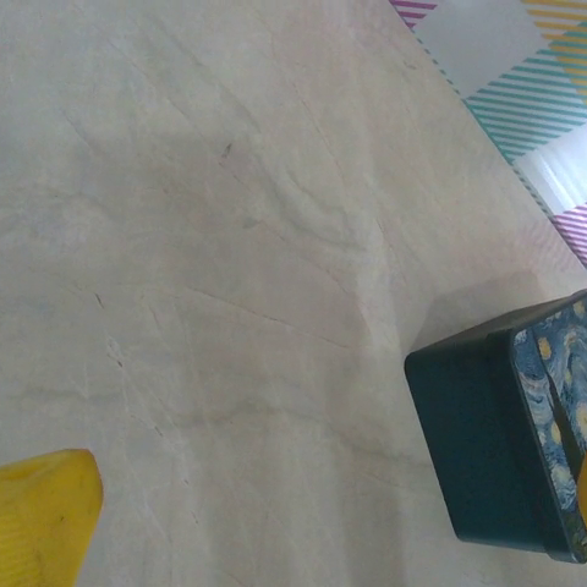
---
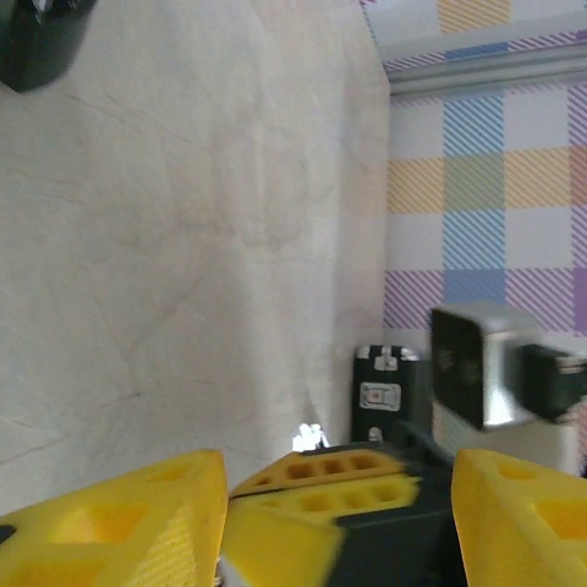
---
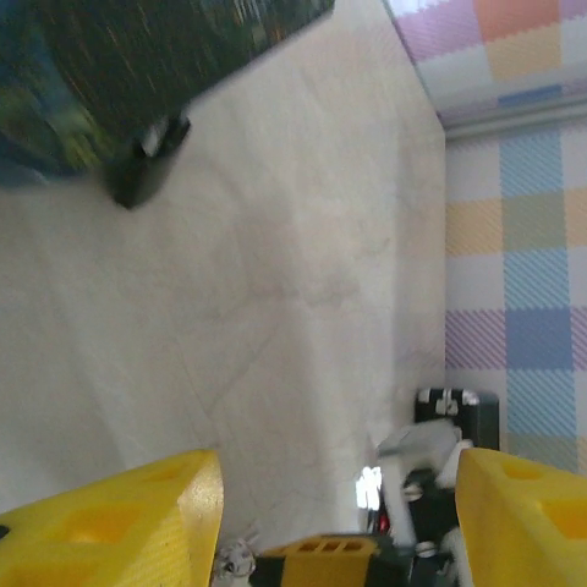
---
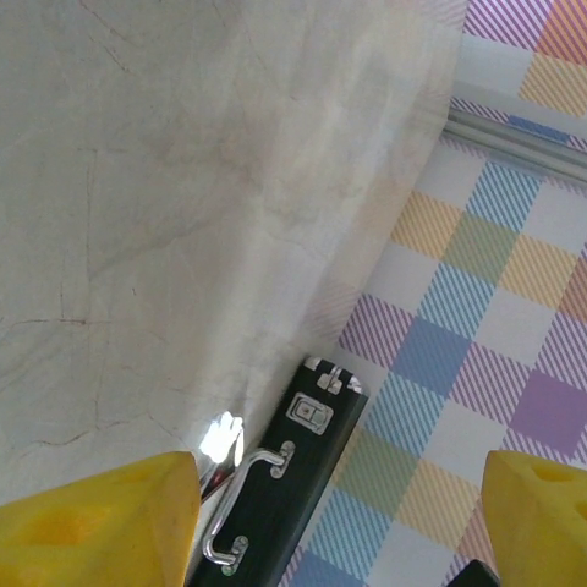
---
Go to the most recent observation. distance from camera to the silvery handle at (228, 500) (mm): 425
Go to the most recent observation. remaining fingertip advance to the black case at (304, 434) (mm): 283
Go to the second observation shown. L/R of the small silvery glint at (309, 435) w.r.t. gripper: left
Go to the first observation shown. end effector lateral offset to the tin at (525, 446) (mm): 101 right
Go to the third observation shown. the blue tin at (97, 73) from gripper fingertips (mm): 91
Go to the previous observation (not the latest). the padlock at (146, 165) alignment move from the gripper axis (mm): 66 left; 40 up
